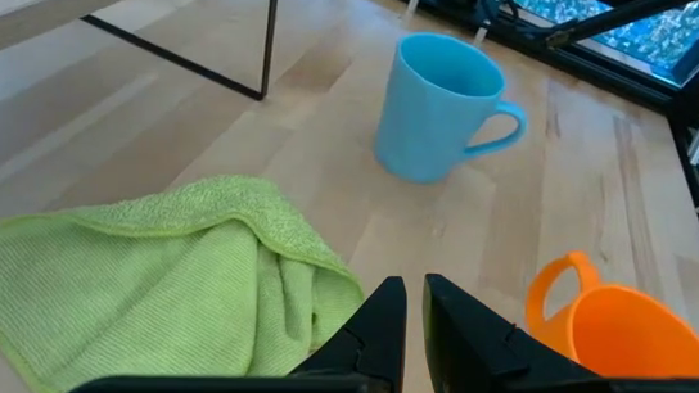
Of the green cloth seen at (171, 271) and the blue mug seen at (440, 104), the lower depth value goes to the green cloth.
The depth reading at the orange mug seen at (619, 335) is 23.1 centimetres.
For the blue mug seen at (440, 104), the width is 11.8 centimetres.
